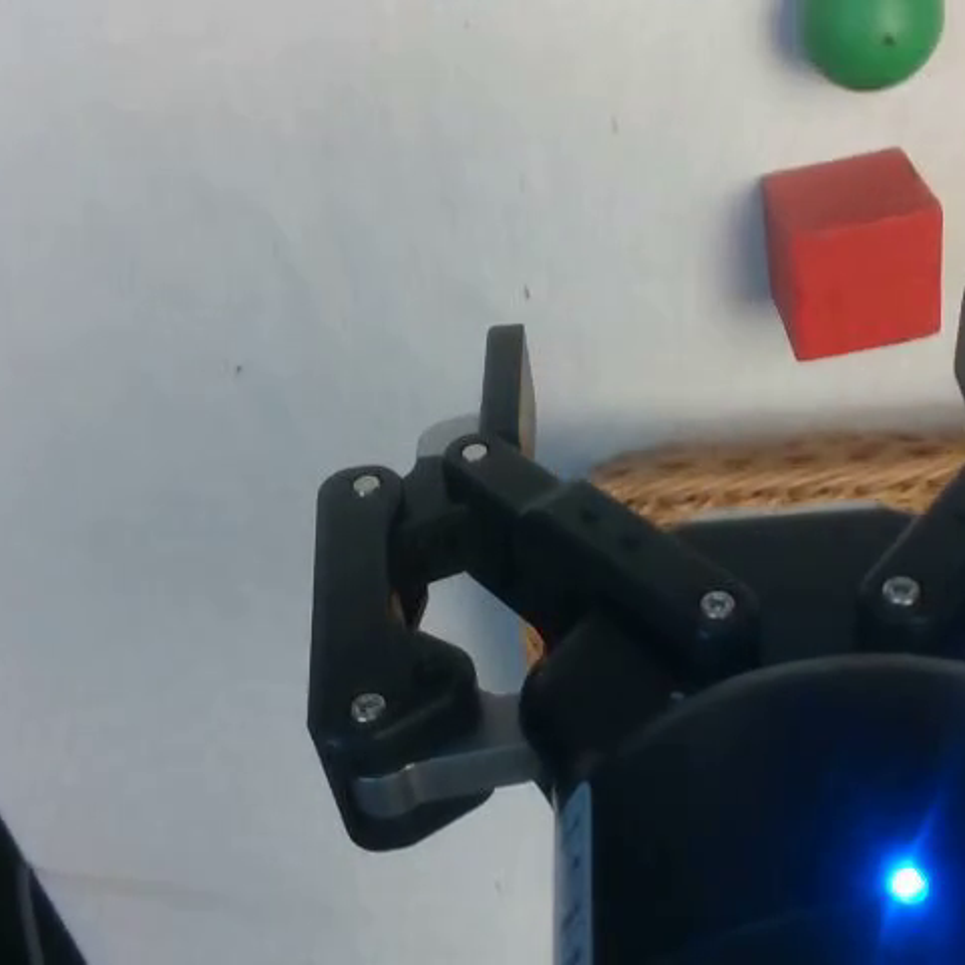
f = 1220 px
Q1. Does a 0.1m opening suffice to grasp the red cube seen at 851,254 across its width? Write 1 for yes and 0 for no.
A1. 1

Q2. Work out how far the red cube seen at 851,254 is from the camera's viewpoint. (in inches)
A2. 15.7in.

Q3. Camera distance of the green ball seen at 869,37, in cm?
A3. 36.4cm.

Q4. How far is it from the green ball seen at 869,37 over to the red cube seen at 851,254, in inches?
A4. 2.6in.

